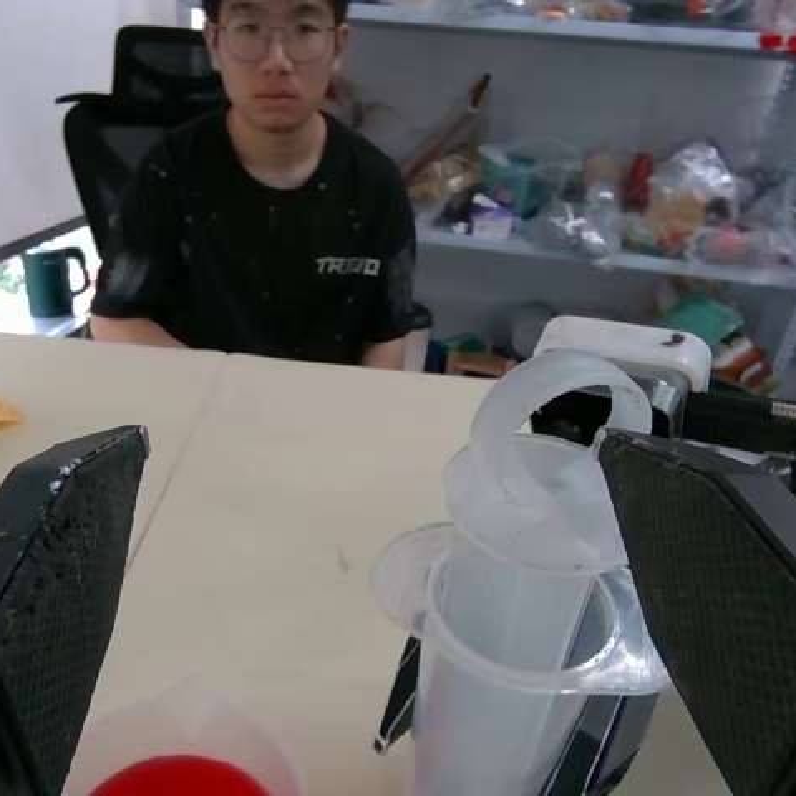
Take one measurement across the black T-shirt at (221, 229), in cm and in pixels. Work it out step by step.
True span ~ 43.0 cm
Edge pixels: (118, 219), (413, 248)
Span in pixels = sqrt((413 - 118)**2 + (248 - 219)**2) = 296 px
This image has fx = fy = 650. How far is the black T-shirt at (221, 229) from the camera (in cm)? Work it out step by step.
Depth = focal length * true span / span in pixels = 650 * 43.0 / 296 = 94.4 cm
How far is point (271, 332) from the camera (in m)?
0.968
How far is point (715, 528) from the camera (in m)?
0.074
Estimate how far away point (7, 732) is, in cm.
6.1
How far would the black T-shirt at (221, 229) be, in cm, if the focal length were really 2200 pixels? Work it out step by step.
Depth = focal length * true span / span in pixels = 2200 * 43.0 / 296 = 319.6 cm
